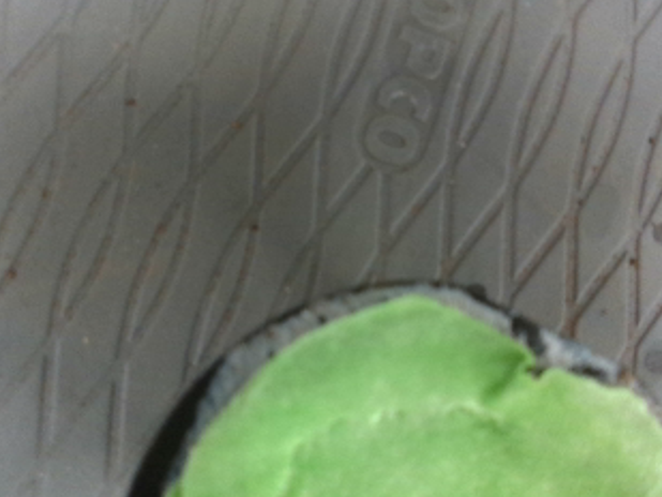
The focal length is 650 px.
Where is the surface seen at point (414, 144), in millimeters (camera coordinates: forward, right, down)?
(97, 12, -15)

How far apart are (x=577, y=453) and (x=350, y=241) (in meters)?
0.045

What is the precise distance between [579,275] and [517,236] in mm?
11

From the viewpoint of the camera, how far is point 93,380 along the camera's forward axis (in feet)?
0.305

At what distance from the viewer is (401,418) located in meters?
0.062

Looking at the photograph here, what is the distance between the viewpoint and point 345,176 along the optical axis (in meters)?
0.096

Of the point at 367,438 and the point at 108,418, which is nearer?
the point at 367,438

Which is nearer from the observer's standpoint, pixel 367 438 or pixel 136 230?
pixel 367 438

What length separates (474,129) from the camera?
0.321ft

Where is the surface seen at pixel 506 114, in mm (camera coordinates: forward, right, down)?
(98, 26, -20)

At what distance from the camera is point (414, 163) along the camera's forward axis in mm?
97

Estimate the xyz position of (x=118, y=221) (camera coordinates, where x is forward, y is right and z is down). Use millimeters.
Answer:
(94, -30, -4)

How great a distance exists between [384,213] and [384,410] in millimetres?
41

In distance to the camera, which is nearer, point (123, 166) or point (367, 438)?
point (367, 438)

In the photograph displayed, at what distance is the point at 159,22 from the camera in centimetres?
9.6

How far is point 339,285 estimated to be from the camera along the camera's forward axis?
9.6 cm

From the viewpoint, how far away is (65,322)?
93mm

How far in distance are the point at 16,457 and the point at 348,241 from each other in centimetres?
5.5

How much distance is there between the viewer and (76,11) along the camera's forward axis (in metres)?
0.095

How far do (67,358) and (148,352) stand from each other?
1.1 cm
